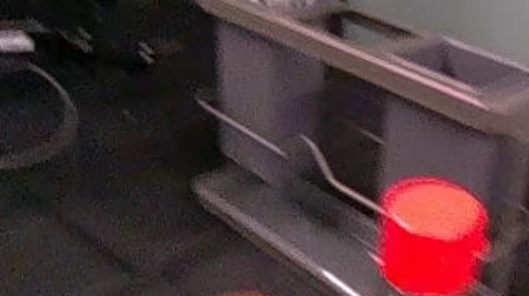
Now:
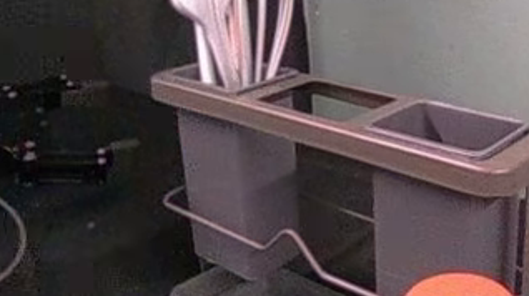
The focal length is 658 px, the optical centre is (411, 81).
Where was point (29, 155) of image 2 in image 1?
[85, 46]
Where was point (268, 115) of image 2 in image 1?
[301, 35]
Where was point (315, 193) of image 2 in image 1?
[336, 114]
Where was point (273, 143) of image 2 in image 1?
[303, 61]
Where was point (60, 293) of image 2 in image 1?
[100, 170]
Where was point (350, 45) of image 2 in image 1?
out of view
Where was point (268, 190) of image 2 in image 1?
[293, 102]
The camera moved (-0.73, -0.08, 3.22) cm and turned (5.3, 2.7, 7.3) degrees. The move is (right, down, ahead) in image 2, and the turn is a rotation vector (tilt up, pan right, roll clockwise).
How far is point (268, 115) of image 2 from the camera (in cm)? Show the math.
Match in image 1: (301, 35)
Lens distortion: small
Without the rotation = (301, 35) rotated by (-5.3, -2.7, -7.3) degrees = (268, 112)
Disparity in y = 112 - 115 = -3 px, too small to triangulate
Depth: about 32.5 cm
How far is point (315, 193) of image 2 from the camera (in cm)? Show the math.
Match in image 1: (336, 114)
Lens distortion: small
Without the rotation = (336, 114) rotated by (-5.3, -2.7, -7.3) degrees = (312, 187)
Disparity in y = 187 - 193 = -6 px, too small to triangulate
Depth: about 60.5 cm
